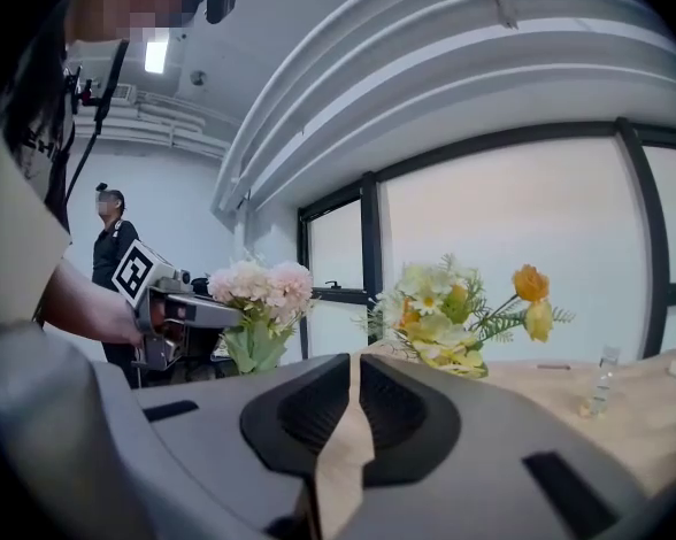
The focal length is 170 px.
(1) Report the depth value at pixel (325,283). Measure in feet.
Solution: 5.3 ft
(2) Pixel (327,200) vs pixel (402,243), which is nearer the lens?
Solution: pixel (402,243)
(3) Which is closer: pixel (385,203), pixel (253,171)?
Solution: pixel (385,203)
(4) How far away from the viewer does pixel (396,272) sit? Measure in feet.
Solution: 3.6 ft
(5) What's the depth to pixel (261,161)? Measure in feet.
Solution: 4.0 ft
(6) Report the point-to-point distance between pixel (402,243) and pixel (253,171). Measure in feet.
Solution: 4.5 ft
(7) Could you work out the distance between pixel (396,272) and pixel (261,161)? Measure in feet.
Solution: 4.4 ft
